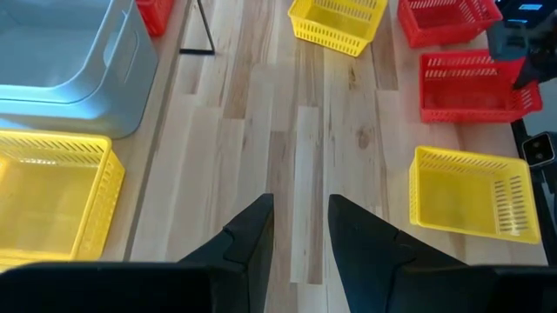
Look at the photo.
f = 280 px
Query: Is the spot at [379, 69] less than 20 cm out from the lens?
Result: No.
Query: distance the spot at [285, 61] and the spot at [527, 139]
Result: The distance is about 42.1 cm.
Query: Estimate depth: the spot at [285, 61].
Result: I'd say 52.4 cm.
